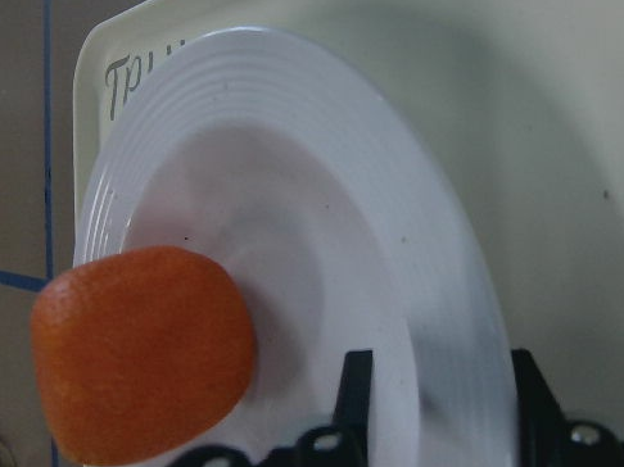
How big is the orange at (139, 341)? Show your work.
Real size: about 6.3 cm
Endpoints: (111, 257), (174, 447)
Size in pixels = sqrt((174 - 111)^2 + (447 - 257)^2) = 200 px
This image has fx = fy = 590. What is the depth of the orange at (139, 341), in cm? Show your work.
Distance = focal length * real size / size in pixels = 590 * 6.3 / 200 = 18.6 cm
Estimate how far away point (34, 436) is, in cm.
39.9
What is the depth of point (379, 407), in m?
0.170
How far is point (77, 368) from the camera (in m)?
0.167
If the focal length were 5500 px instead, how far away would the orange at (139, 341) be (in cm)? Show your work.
Distance = focal length * real size / size in pixels = 5500 * 6.3 / 200 = 173.2 cm
